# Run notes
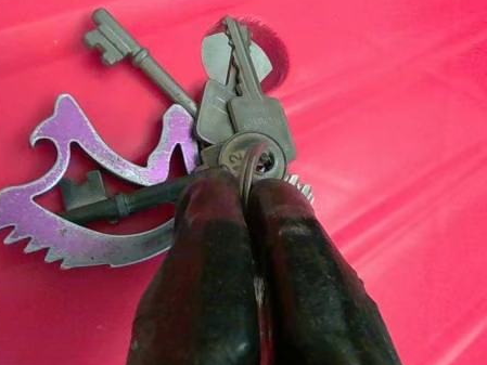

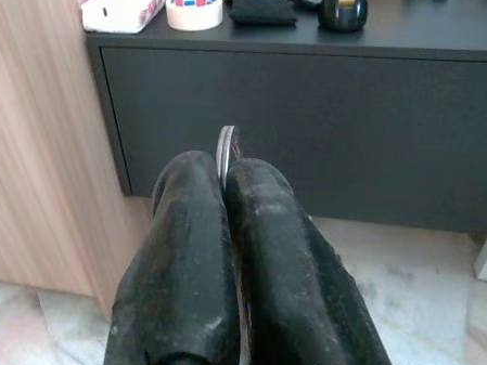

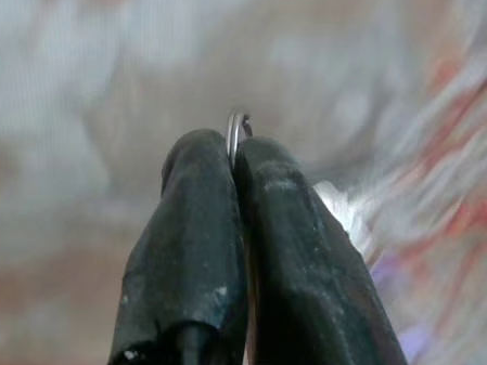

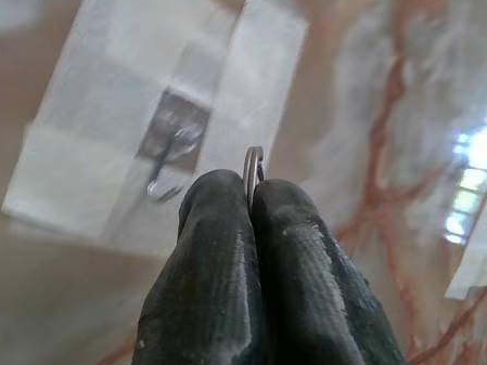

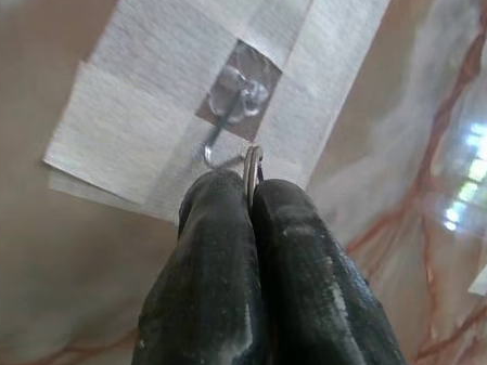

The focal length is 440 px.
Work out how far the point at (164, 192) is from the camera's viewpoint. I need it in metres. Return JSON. {"answer_m": 0.125}
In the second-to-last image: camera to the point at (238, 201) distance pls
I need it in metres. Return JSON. {"answer_m": 0.077}
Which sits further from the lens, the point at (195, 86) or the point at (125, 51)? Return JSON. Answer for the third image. {"answer": "point at (195, 86)"}
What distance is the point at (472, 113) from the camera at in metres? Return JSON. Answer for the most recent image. {"answer_m": 0.217}
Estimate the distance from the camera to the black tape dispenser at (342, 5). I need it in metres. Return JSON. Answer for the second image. {"answer_m": 0.642}
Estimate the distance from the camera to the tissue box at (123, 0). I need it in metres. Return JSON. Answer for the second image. {"answer_m": 0.626}
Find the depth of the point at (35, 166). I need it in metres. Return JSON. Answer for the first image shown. {"answer_m": 0.106}
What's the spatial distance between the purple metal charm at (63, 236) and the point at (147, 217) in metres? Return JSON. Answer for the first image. {"answer_m": 0.023}
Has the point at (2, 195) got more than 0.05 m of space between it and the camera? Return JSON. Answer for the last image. {"answer": true}
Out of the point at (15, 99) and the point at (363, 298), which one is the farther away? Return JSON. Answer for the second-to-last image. {"answer": "point at (15, 99)"}
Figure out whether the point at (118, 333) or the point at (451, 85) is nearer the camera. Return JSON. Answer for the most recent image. {"answer": "point at (118, 333)"}
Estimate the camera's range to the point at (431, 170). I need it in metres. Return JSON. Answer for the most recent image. {"answer_m": 0.218}
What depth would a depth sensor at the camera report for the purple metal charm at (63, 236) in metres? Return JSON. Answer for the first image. {"answer_m": 0.102}
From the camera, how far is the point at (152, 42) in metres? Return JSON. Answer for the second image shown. {"answer_m": 0.653}
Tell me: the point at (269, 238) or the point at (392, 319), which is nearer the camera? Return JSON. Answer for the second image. {"answer": "point at (269, 238)"}
